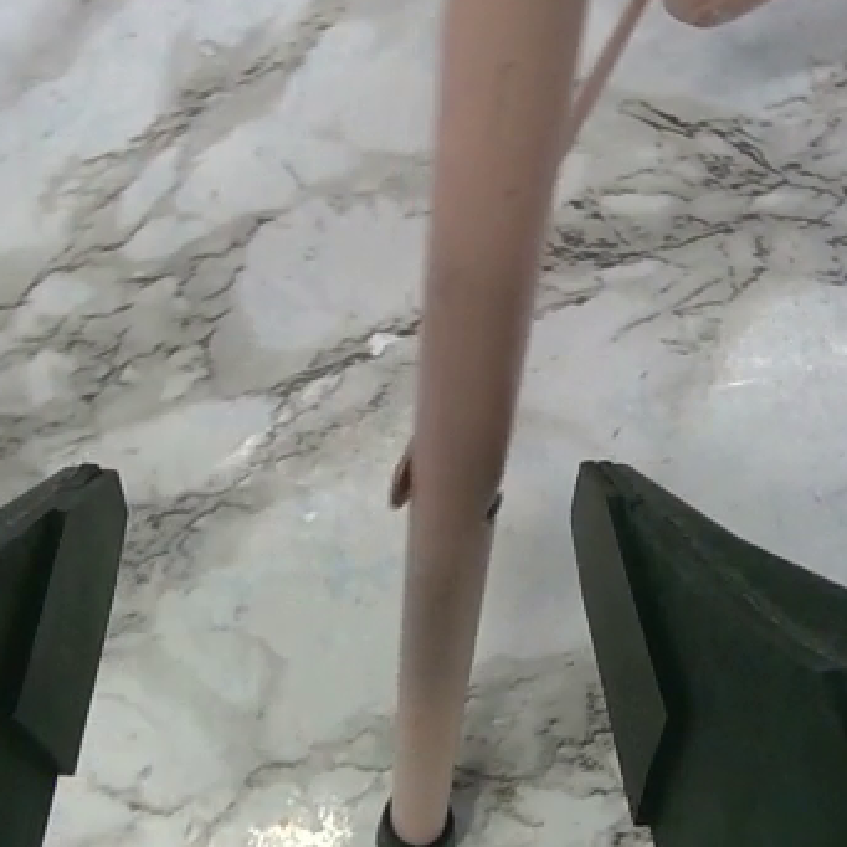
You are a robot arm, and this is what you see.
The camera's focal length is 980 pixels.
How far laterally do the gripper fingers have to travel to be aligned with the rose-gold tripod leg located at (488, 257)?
I'd say 17 mm right.
